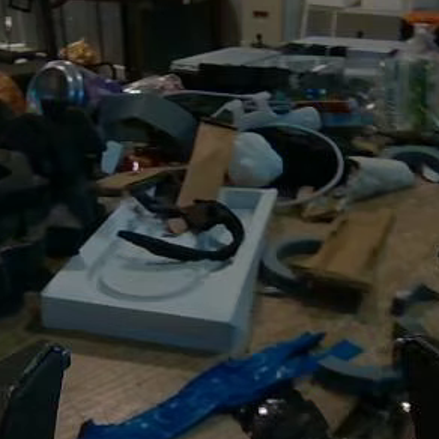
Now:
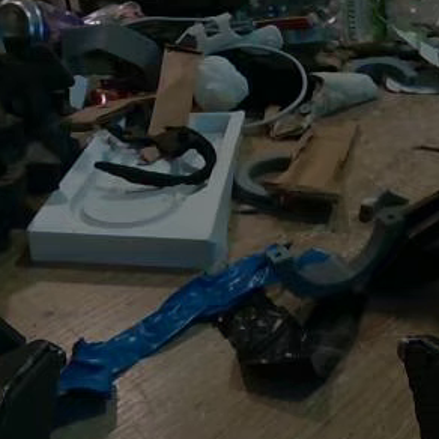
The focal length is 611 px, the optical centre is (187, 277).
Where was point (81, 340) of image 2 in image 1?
[90, 421]
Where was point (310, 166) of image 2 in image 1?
[341, 251]
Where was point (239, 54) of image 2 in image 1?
[276, 133]
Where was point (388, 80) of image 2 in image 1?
[426, 169]
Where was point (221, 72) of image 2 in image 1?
[256, 149]
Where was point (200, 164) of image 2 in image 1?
[228, 240]
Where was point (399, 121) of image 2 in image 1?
[436, 211]
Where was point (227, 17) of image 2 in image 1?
[266, 96]
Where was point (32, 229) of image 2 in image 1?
[46, 294]
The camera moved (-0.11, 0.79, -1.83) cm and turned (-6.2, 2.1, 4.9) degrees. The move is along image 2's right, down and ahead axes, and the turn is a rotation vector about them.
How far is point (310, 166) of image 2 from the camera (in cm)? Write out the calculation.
Same point in image 1: (341, 251)
Lens distortion: small
With the camera's turn undone = (341, 251) rotated by (6.2, -2.1, -4.9) degrees = (313, 173)
Disparity in y = 173 - 166 = 7 px, too small to triangulate
Depth ≈ 40.7 cm
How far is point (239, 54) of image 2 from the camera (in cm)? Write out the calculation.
Same point in image 1: (276, 133)
Lens distortion: small
With the camera's turn undone = (276, 133) rotated by (6.2, -2.1, -4.9) degrees = (240, 56)
Disparity in y = 56 - 54 = 2 px, too small to triangulate
Depth ≈ 51.6 cm
